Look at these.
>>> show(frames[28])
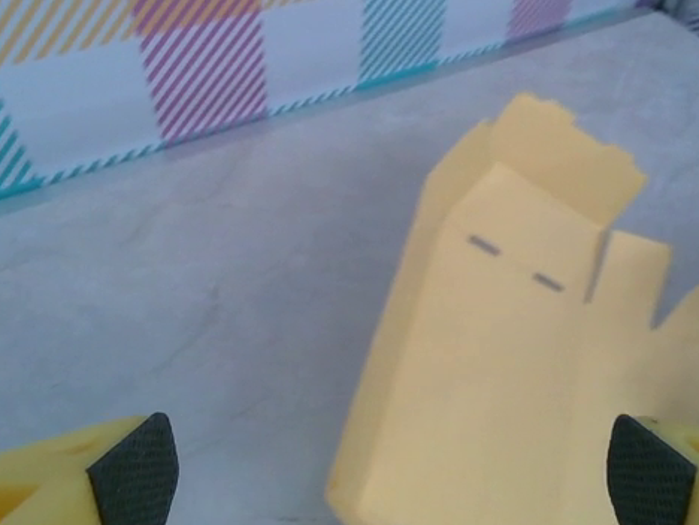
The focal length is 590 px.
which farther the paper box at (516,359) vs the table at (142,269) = table
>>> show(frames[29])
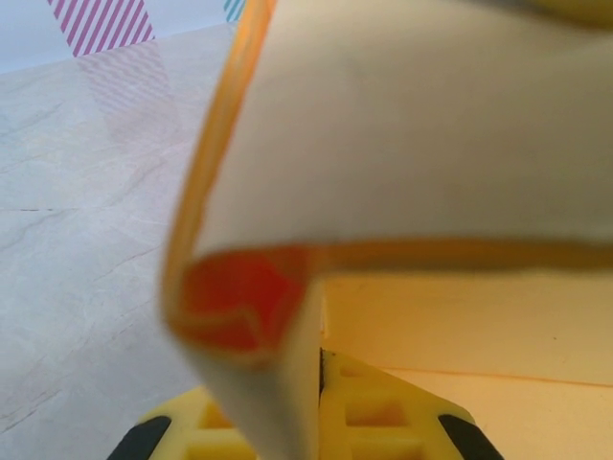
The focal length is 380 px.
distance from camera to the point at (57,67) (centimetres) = 35.1
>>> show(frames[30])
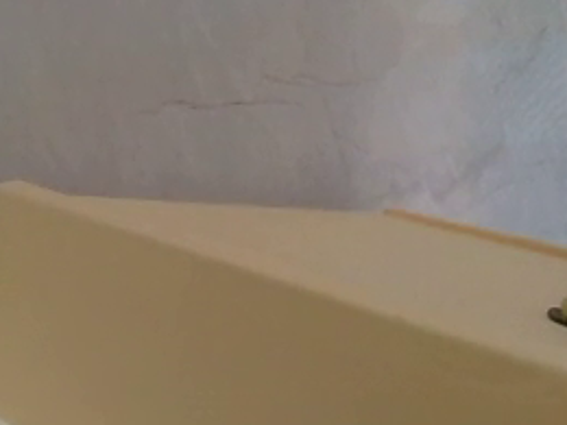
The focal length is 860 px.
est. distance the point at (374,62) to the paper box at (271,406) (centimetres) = 20.3
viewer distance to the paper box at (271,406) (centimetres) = 11.6
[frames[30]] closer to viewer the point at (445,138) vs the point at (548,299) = point at (548,299)
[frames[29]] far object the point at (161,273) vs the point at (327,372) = point at (161,273)
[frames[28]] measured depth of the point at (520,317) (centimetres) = 30.5
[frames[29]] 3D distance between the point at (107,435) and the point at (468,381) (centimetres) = 10.4
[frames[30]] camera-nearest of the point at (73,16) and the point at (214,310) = point at (214,310)
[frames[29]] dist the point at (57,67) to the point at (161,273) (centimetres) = 31.5
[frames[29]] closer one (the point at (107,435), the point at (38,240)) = point at (107,435)
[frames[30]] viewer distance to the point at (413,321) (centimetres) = 10.7
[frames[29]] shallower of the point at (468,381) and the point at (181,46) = point at (468,381)
